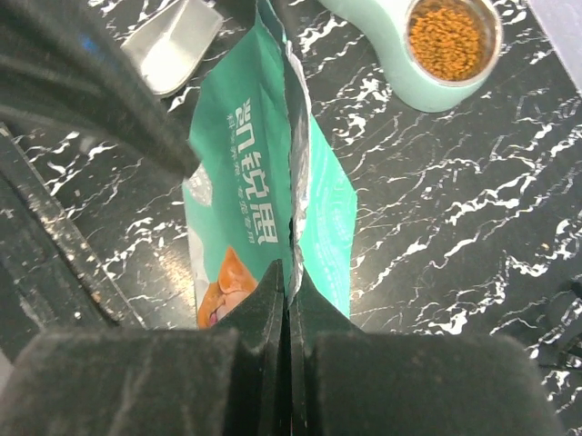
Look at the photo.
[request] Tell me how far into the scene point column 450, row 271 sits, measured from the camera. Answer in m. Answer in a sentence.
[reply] The camera sees point column 450, row 271 at a depth of 0.504 meters.
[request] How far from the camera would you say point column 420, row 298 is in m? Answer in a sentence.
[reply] By my estimate, point column 420, row 298 is 0.499 meters from the camera.
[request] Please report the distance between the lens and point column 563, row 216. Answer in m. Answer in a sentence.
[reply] Point column 563, row 216 lies at roughly 0.526 meters from the camera.
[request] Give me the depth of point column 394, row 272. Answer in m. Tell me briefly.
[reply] The depth of point column 394, row 272 is 0.494 meters.
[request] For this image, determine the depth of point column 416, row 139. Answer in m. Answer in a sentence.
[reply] Seen from the camera, point column 416, row 139 lies at a depth of 0.498 meters.
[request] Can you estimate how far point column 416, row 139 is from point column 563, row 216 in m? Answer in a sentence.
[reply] The 3D distance between point column 563, row 216 and point column 416, row 139 comes to 0.257 meters.
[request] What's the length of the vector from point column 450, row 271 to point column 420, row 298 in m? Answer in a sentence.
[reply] As the crow flies, point column 450, row 271 to point column 420, row 298 is 0.059 meters.
